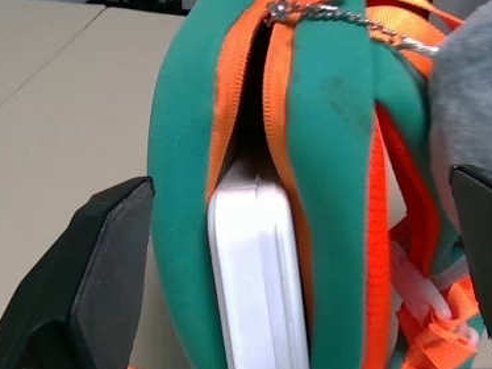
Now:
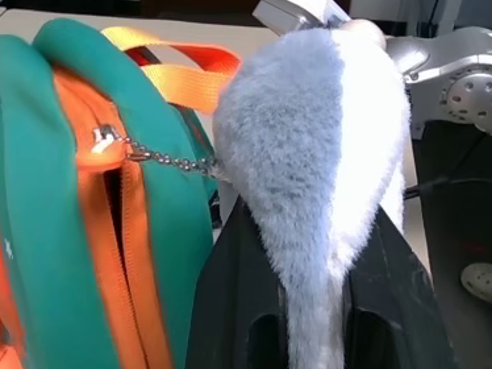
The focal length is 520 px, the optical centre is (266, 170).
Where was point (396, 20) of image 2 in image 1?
hidden
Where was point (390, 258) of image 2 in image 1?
on the gripper
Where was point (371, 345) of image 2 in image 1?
on the gripper
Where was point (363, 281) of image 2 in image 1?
on the gripper
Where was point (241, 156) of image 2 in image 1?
moved
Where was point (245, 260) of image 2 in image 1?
on the gripper
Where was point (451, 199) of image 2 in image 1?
out of view
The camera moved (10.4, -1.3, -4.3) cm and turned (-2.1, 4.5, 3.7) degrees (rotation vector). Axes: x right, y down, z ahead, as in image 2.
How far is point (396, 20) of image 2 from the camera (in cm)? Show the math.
In image 1: hidden, so can't triangulate
Depth by eye ≈ 237.4 cm
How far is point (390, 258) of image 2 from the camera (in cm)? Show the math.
In image 1: it moves with the camera, so can't triangulate
Depth by eye ≈ 9.0 cm
